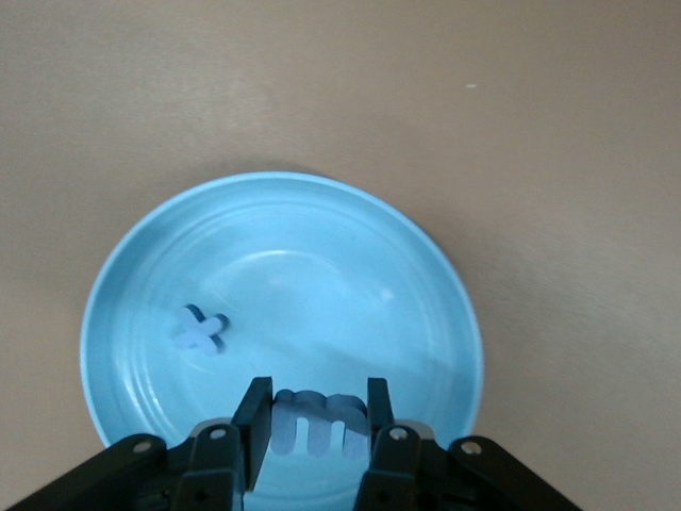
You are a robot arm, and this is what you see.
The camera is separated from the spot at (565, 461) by 240mm.
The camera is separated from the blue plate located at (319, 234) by 209mm.
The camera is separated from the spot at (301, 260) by 214mm.
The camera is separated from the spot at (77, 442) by 238mm.
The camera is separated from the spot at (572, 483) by 243mm.
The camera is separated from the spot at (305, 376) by 225mm.
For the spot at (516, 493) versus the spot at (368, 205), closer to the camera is the spot at (516, 493).
